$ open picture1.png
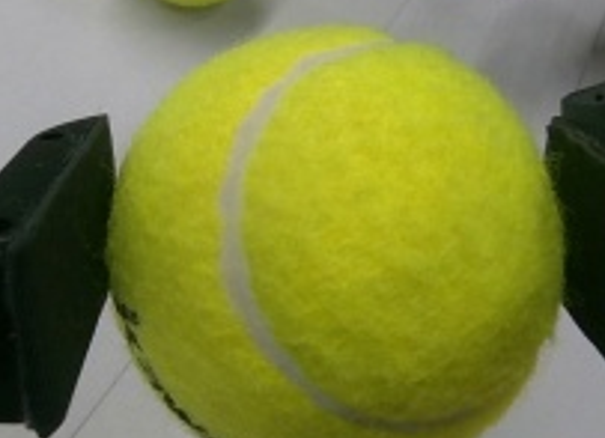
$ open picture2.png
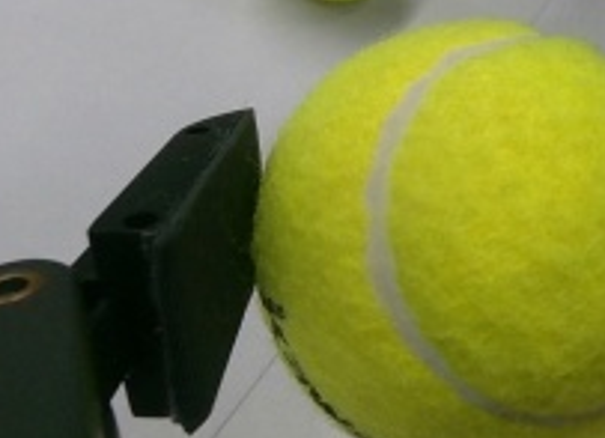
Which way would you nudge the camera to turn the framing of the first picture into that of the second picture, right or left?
left

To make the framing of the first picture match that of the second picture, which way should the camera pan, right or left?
left

